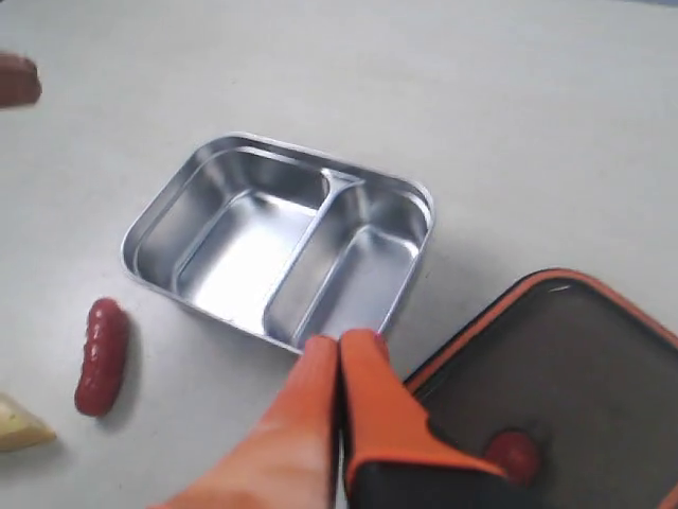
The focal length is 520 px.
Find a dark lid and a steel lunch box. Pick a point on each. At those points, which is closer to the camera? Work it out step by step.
Dark lid: at (563, 370), depth ≈ 34.5 cm
Steel lunch box: at (282, 240), depth ≈ 45.0 cm
Comparison: 34.5 < 45.0
Closer: dark lid
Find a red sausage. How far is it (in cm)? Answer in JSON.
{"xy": [102, 353], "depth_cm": 39.3}
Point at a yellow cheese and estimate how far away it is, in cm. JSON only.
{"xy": [19, 423], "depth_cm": 37.1}
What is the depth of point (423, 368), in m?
0.363
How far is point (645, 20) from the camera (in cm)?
51.9
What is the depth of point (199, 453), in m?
0.362
